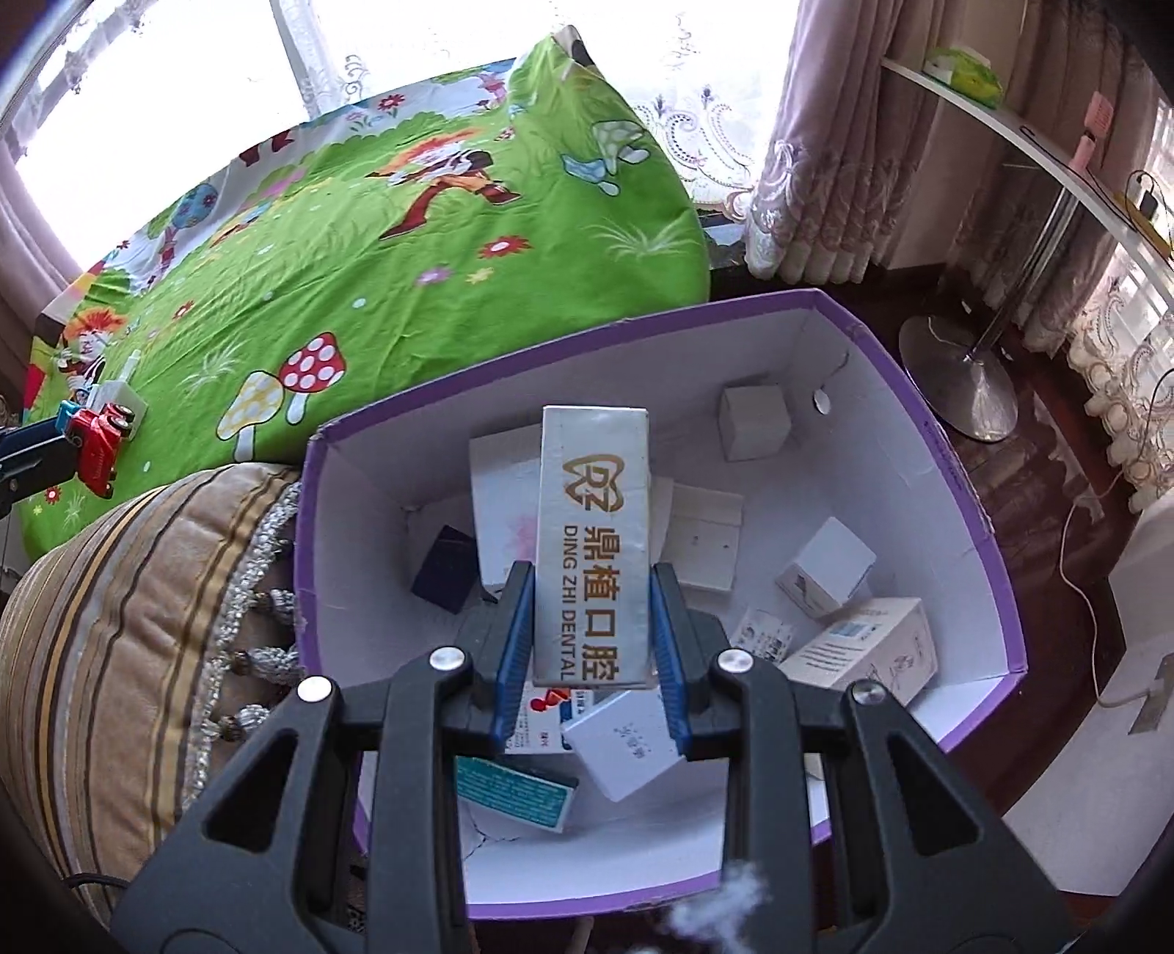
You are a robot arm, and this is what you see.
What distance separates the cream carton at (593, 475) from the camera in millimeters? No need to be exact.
124

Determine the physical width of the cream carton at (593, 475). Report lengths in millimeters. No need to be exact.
29

